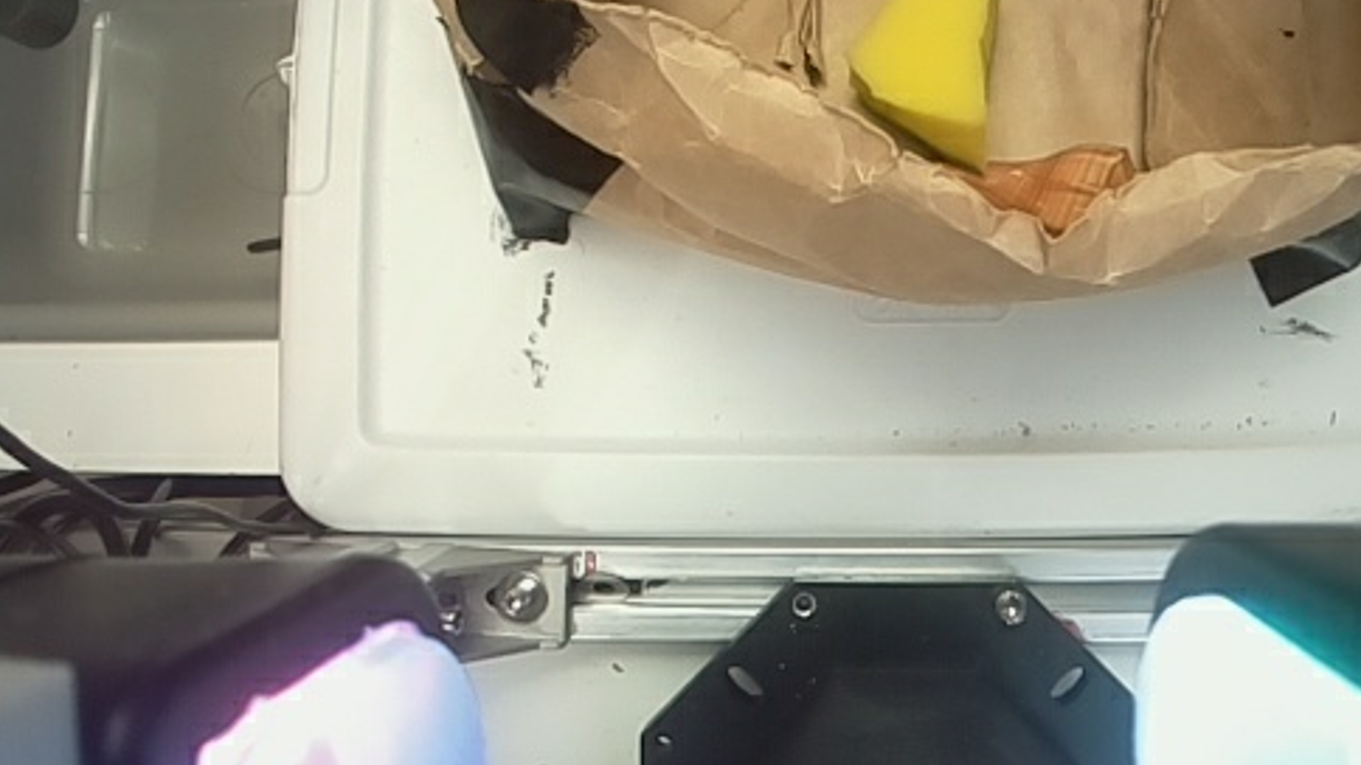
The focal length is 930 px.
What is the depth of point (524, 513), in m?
0.289
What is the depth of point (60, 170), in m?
0.313
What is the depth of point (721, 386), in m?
0.291
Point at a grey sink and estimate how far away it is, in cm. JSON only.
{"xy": [88, 136], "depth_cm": 31.4}
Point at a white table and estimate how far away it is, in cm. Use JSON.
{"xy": [901, 414], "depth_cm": 28.8}
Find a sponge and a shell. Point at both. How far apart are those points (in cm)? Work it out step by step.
Sponge: at (937, 46), depth ≈ 26.1 cm
Shell: at (1055, 184), depth ≈ 26.7 cm
Difference across the image ≈ 5.2 cm
Depth difference = 26.7 - 26.1 = 0.6 cm
Total distance = √(difference across the image² + depth difference²) = √(5.2² + 0.6²) = 5.2 cm
